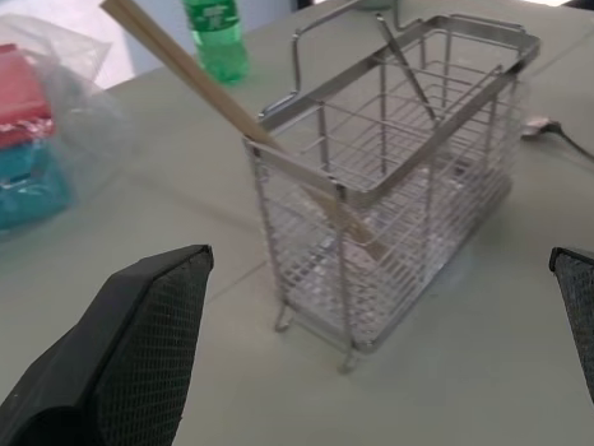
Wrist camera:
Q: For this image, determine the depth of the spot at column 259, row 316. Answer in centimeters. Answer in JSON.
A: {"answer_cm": 35.0}
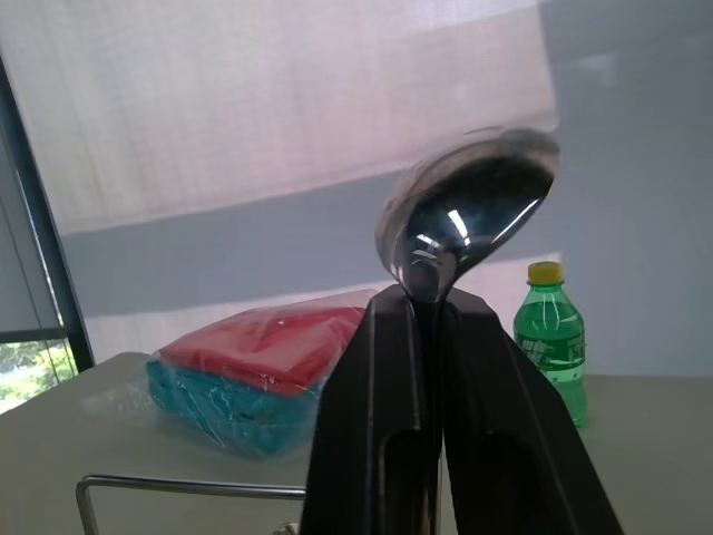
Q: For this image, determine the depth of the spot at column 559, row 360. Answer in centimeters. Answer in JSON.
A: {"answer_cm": 39.5}
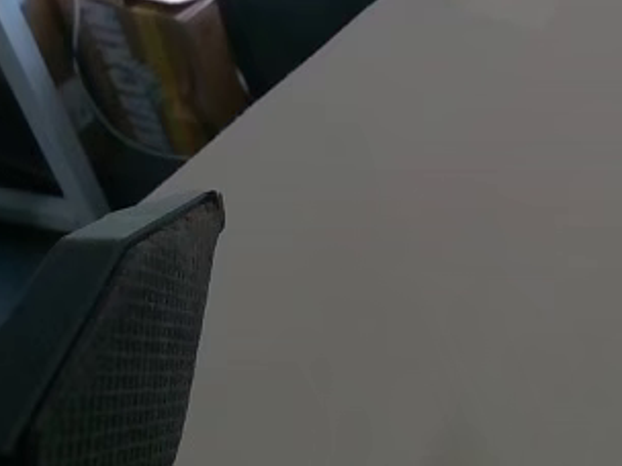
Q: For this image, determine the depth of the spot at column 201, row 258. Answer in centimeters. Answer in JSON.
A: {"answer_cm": 10.0}
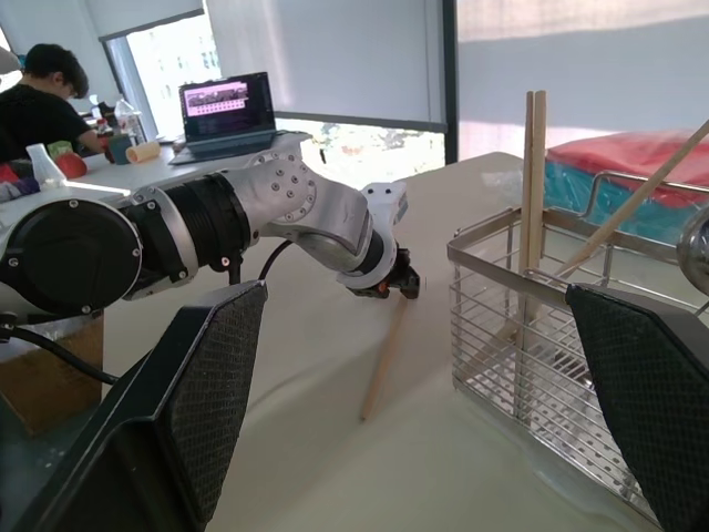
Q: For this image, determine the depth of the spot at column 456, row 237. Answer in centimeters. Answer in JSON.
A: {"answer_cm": 29.6}
